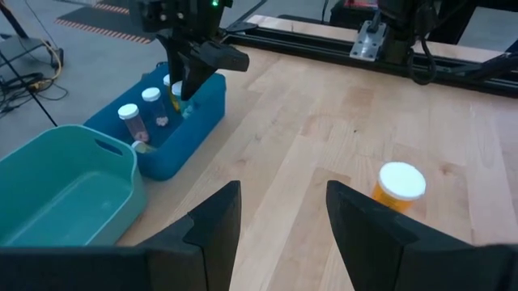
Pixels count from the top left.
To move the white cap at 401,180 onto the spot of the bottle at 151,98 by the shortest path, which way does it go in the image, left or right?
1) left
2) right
1)

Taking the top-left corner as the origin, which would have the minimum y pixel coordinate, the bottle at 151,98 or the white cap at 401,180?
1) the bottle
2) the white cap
1)

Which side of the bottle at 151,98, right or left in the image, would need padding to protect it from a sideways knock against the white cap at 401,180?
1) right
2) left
1)

